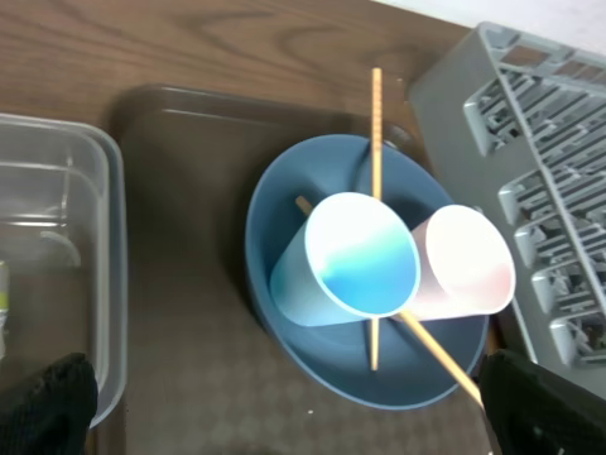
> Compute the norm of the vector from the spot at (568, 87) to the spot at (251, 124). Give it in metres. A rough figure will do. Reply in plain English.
They're about 0.40 metres apart.
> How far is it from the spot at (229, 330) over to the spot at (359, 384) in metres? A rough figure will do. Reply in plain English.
Best guess: 0.10 metres.
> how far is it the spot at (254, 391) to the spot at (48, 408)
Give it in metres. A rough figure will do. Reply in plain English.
The distance is about 0.20 metres.
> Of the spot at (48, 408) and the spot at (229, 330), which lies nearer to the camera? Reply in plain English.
The spot at (48, 408) is closer to the camera.
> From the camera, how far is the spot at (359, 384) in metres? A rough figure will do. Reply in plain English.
Approximately 0.28 metres.
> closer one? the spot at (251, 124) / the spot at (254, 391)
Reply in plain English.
That would be the spot at (254, 391).
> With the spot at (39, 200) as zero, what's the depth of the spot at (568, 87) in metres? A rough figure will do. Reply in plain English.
Roughly 0.27 metres farther from the camera.
